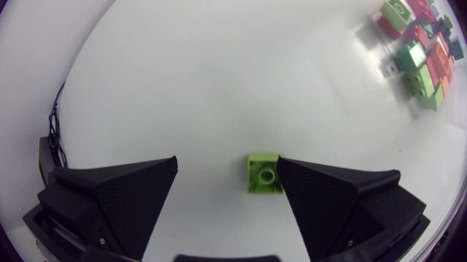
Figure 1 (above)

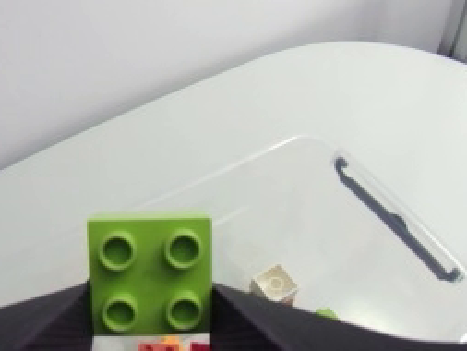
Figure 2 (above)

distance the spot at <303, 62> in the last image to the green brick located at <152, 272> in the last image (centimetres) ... 69.3
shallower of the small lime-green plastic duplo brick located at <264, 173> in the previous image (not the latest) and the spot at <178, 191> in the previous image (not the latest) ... small lime-green plastic duplo brick located at <264, 173> in the previous image (not the latest)
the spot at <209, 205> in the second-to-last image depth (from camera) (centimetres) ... 16.4
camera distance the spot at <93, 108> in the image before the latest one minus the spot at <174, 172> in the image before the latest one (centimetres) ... 10.6
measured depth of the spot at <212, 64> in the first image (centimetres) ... 15.6
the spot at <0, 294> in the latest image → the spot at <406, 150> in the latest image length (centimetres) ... 55.7
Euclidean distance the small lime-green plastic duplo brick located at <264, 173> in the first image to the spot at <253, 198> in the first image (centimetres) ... 4.0
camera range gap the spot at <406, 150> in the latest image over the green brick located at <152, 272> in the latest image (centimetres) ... 48.6
